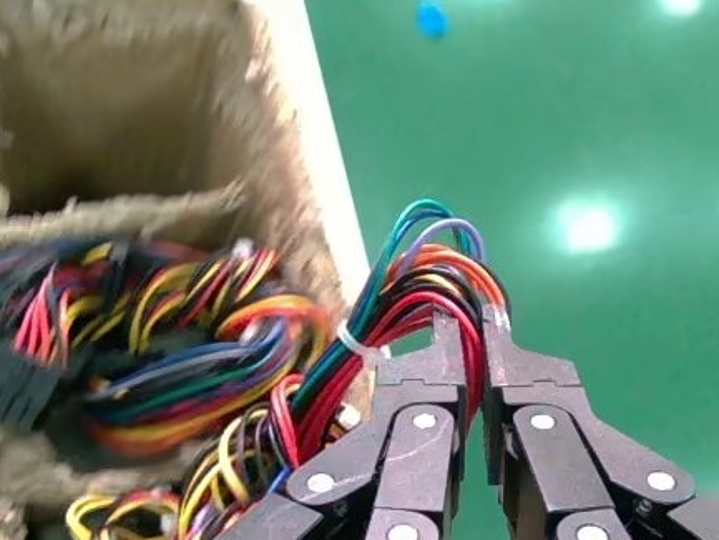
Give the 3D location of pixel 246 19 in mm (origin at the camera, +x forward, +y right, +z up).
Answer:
(289, -42, 96)

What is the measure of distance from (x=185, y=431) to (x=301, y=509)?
15.8 centimetres

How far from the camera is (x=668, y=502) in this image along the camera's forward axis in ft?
0.290

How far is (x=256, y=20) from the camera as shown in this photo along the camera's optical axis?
286mm

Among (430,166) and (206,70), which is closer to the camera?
(206,70)

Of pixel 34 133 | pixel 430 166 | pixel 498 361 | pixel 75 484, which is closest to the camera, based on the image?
pixel 498 361

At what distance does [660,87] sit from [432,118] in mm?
698

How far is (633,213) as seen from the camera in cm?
164.0

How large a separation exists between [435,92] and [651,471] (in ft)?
5.064

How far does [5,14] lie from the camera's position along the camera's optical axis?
267 millimetres

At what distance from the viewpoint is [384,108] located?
4.970ft

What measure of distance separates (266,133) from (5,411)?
13.0 centimetres

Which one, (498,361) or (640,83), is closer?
(498,361)

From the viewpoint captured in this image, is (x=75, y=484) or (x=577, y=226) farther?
(x=577, y=226)

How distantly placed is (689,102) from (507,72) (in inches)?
21.66

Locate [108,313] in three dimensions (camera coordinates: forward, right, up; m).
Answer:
(0.265, -0.088, -0.016)

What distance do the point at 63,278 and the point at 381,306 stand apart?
0.140m

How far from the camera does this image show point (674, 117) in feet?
5.942

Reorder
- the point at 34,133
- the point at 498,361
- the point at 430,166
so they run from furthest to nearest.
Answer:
the point at 430,166 → the point at 34,133 → the point at 498,361

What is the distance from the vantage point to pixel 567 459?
0.323 ft

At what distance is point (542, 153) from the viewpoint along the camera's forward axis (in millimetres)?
1611

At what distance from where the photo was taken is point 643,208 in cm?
165.7

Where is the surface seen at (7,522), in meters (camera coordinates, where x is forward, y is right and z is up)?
(0.209, -0.099, -0.072)
